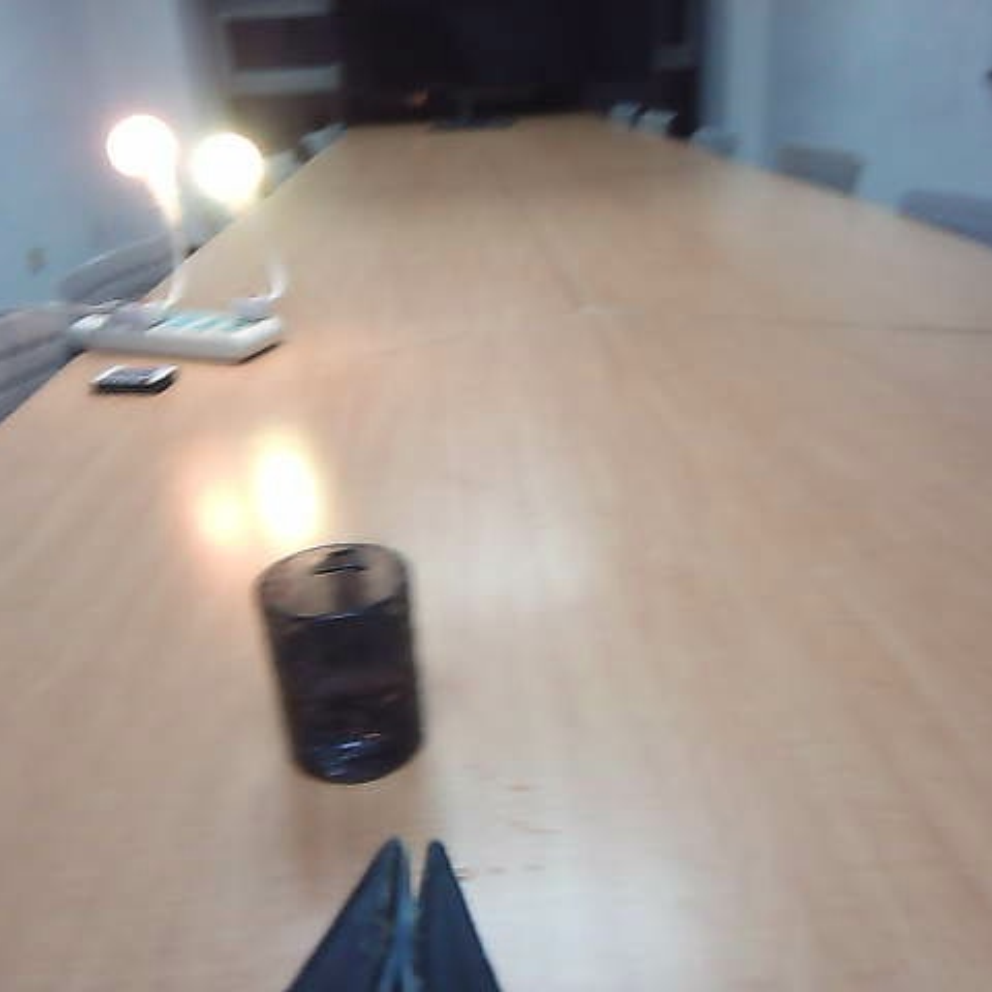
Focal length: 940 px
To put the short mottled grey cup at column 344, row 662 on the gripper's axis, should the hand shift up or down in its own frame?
Down
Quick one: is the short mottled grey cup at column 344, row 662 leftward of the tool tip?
Yes
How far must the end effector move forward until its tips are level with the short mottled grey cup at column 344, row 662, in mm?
272 mm
